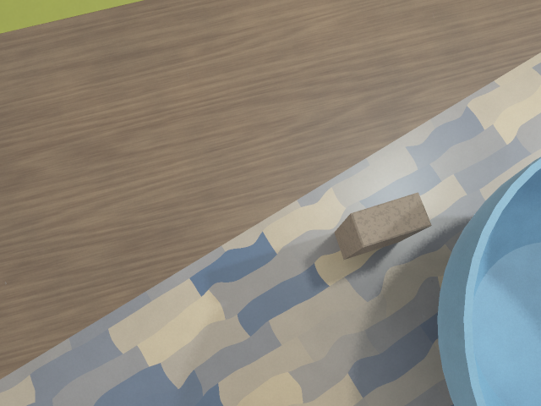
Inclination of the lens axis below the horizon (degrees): 77°
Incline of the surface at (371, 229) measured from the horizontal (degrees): 0°
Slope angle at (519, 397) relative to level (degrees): 0°
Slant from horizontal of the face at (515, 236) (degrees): 44°
